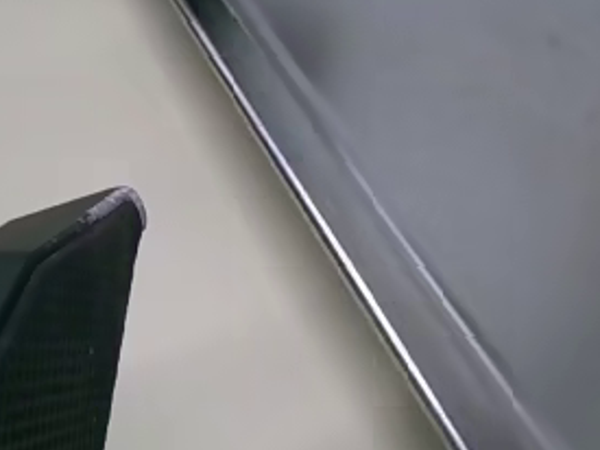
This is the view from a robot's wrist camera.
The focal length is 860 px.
- point (79, 57) camera distance: 0.238 m.
- point (393, 256) camera distance: 0.157 m.
- point (22, 269) camera distance: 0.073 m.
- point (481, 422) camera distance: 0.138 m.
- point (400, 46) camera distance: 0.241 m.
